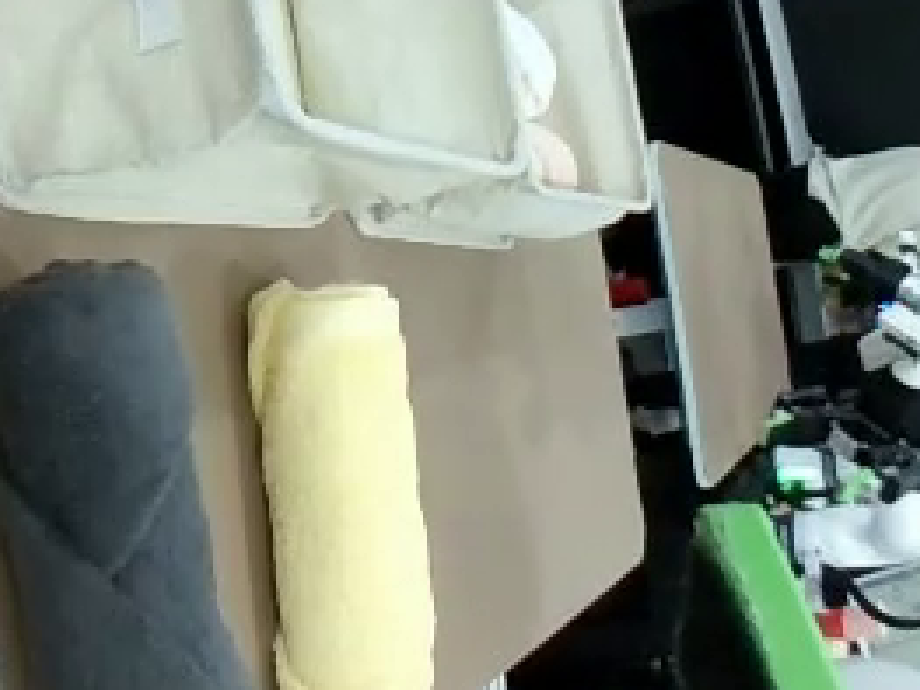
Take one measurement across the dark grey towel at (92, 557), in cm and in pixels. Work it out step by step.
Actual size ≈ 7.4 cm
Edge pixels: (9, 576), (207, 532)
Size in pixels = √((207 − 9)² + (576 − 532)²) = 203 px
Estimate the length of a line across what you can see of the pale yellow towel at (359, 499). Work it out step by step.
Actual size ≈ 7.3 cm
Edge pixels: (269, 508), (419, 494)
Size in pixels = √((419 − 269)² + (508 − 494)²) = 151 px
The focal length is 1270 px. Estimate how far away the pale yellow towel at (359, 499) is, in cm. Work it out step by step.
Distance from the camera = focal length × actual size / size in pixels = 1270 × 7.3 / 151 = 61.4 cm
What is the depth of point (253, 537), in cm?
60.1
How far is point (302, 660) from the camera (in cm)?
57.3
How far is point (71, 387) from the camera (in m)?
0.425
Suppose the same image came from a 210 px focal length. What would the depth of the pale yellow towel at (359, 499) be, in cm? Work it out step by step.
Distance from the camera = focal length × actual size / size in pixels = 210 × 7.3 / 151 = 10.2 cm
